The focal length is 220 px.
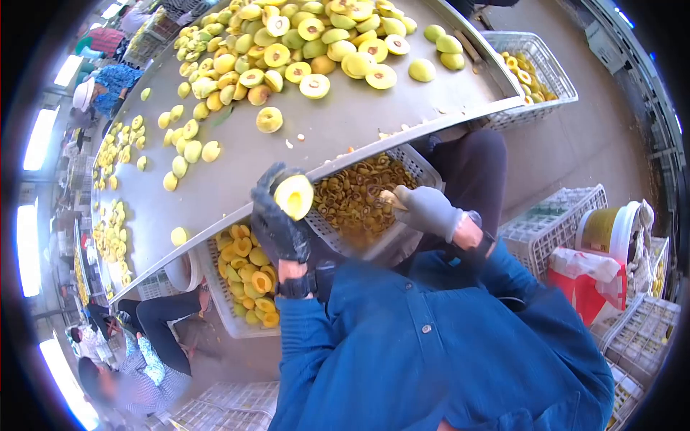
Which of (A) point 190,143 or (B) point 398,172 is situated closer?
(A) point 190,143

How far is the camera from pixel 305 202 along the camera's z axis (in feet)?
1.100

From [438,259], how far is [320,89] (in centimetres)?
43.4

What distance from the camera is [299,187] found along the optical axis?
31.7cm

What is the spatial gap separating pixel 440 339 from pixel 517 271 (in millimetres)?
175

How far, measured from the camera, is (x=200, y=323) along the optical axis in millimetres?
987

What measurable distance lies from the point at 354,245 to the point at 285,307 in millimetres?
437

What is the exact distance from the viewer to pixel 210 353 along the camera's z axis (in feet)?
3.149

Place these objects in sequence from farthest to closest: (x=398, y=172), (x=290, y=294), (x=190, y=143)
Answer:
(x=398, y=172)
(x=190, y=143)
(x=290, y=294)

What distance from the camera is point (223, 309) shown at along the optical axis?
685mm

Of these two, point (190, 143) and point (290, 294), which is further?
point (190, 143)

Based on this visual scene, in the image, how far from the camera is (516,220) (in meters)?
0.722

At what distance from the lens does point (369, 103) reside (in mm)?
444

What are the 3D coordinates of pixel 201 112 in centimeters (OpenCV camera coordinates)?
(-46.7, -33.4, 49.1)

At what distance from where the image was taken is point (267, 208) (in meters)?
0.277

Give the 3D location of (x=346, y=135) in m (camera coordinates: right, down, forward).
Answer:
(-0.019, -0.187, 0.449)

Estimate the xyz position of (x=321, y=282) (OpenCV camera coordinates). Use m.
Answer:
(-0.056, 0.098, 0.350)

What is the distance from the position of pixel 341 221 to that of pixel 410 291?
1.483 feet

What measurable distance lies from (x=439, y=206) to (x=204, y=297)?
1195 mm

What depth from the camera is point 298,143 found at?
467mm

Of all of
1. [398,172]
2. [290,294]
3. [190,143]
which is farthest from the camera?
[398,172]

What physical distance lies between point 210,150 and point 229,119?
10.1 cm
